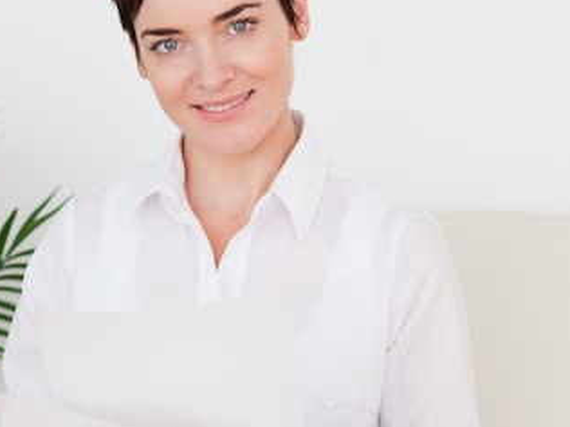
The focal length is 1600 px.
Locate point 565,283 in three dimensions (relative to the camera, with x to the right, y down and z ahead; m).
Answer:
(0.37, 0.09, 2.10)

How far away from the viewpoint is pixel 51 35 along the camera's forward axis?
262 cm

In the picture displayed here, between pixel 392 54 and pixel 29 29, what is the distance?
1.95 ft

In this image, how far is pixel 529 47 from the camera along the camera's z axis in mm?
2430

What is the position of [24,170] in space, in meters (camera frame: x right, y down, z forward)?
(-0.42, -0.07, 2.64)

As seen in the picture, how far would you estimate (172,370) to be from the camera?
1380 millimetres

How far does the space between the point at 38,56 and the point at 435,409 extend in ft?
4.08

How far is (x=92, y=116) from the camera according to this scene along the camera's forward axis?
8.57ft

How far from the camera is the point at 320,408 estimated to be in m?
1.66

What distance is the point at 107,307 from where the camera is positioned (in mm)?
1733

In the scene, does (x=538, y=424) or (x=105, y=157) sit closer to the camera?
(x=538, y=424)

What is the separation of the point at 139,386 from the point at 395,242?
382 millimetres

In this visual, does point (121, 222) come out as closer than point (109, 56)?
Yes

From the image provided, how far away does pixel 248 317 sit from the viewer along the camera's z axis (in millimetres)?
1356

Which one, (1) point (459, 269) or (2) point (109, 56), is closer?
(1) point (459, 269)

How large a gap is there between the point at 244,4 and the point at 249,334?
399 millimetres

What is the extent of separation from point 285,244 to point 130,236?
178 mm

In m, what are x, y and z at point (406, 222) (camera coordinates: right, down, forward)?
(0.13, 0.01, 1.68)

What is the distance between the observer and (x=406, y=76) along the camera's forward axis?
2.48m

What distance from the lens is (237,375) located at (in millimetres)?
1363

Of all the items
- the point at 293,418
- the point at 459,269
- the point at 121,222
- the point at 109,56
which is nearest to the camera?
the point at 293,418

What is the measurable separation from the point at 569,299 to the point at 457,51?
1.74 ft

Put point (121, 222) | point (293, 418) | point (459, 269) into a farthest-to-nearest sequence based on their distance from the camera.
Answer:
point (459, 269)
point (121, 222)
point (293, 418)
